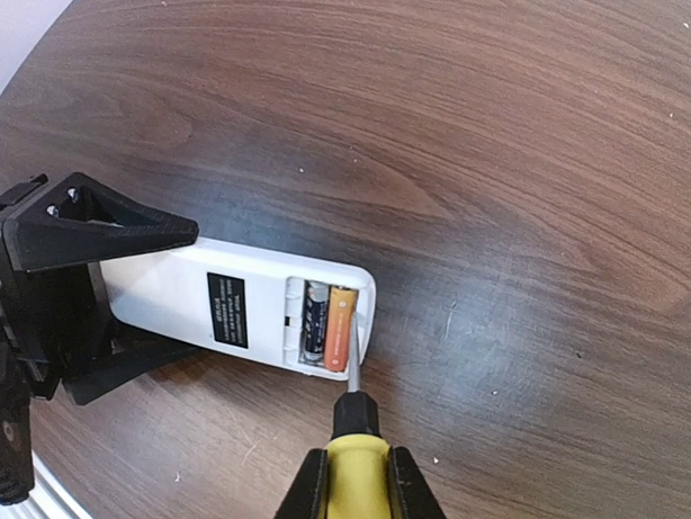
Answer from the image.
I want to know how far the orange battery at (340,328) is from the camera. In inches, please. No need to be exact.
6 inches.

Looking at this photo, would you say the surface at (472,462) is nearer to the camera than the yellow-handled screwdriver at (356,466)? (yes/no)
No.

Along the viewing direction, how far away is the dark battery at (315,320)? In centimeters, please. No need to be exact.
16 centimeters.

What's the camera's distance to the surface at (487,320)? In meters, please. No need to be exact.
0.17 meters.

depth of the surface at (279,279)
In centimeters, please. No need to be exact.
15 centimeters.

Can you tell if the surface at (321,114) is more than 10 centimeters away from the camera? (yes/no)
Yes.

